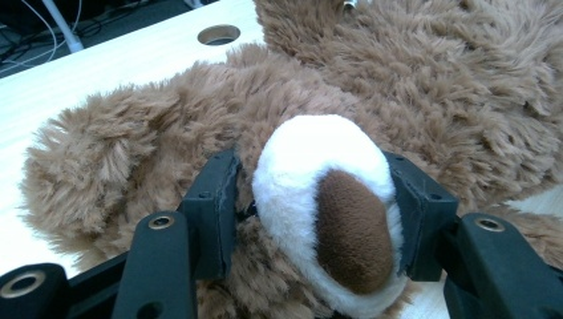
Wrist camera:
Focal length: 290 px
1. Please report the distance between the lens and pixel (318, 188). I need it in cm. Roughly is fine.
Approximately 8 cm.
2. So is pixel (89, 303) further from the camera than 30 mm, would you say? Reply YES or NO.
YES
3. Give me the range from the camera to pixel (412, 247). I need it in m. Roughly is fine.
Around 0.07 m.
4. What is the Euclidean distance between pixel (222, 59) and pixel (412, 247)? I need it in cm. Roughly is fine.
They're about 28 cm apart.
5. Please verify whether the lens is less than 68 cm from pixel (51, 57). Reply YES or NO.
NO
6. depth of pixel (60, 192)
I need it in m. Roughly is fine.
The camera is 0.08 m from pixel (60, 192).
